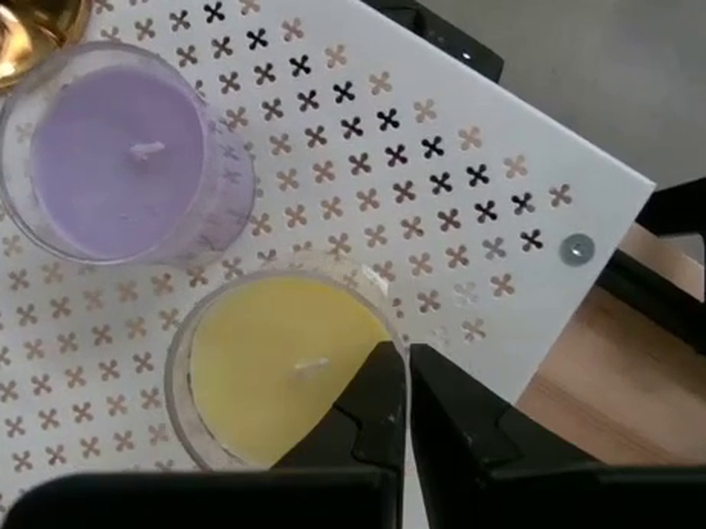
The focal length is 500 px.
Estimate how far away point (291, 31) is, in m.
0.153
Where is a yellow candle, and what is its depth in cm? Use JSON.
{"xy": [265, 368], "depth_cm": 11.1}
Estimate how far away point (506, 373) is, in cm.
14.9
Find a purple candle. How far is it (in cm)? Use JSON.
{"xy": [117, 154], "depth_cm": 12.1}
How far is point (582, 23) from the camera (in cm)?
110.0
